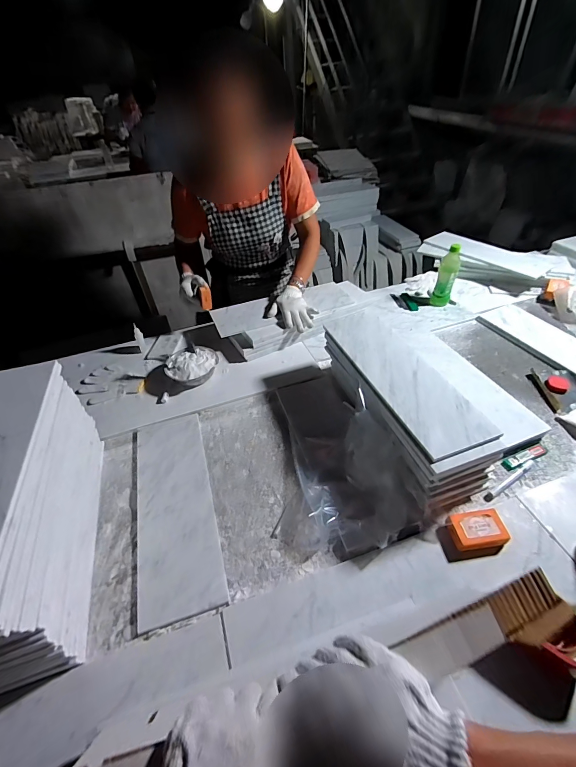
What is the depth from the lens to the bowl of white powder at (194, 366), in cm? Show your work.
Edges: (164, 364), (217, 364)
Real size across the line of sight ≈ 15.5 cm
Size in the image = 217 - 164 = 53 px
Focal length ≈ 350 px
Distance = focal length × real size / size in the image = 350 × 15.5 / 53 = 102.4 cm
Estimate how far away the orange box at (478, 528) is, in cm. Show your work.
Edges: (450, 534), (505, 526)
Real size across the line of sight ≈ 10.4 cm
Size in the image = √((505 - 450)² + (534 - 526)²) = 56 px
Distance = focal length × real size / size in the image = 350 × 10.4 / 56 = 65.0 cm
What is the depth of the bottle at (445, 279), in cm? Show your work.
Edges: (455, 243), (437, 307)
Real size across the line of sight ≈ 22.5 cm
Size in the image = √((455 - 437)² + (307 - 243)²) = 66 px
Distance = focal length × real size / size in the image = 350 × 22.5 / 66 = 119.3 cm
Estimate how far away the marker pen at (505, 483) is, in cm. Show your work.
Edges: (485, 501), (534, 461)
Real size across the line of sight ≈ 13.4 cm
Size in the image = √((534 - 485)² + (501 - 461)²) = 63 px
Distance = focal length × real size / size in the image = 350 × 13.4 / 63 = 74.4 cm
